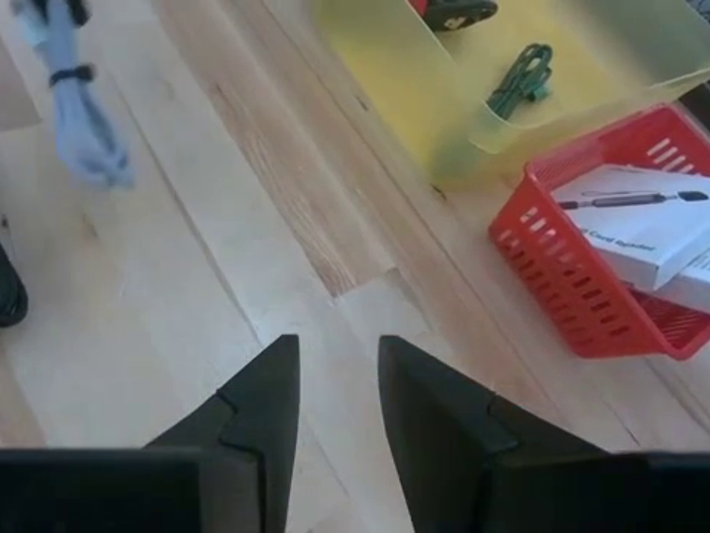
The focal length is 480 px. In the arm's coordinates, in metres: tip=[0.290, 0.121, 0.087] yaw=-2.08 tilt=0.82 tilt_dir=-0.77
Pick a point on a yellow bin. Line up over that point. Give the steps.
Yellow bin: at (639, 51)
Spot straight below the gripper: (249, 415)
Gap right in the picture ≈ 0.309 m
Gap up in the picture ≈ 0.298 m
Picture right, in the arm's axes = (cos(yaw), sin(yaw)) = (cos(-2.08), sin(-2.08)) = (-0.487, -0.873)
Picture up, in the arm's axes = (-sin(yaw), cos(yaw)) = (0.873, -0.487)
Move = gap right · picture right + gap up · picture up = 0.309 · (-0.487, -0.873) + 0.298 · (0.873, -0.487) = (0.110, -0.415) m
Goal = tip + move = (0.290, 0.121) + (0.110, -0.415) = (0.400, -0.294) m
Length of the move = √(0.110² + (-0.415)²) = 0.429 m
Lined up to begin with (within 0.02 m)? 0.429 ≥ 0.02, so no
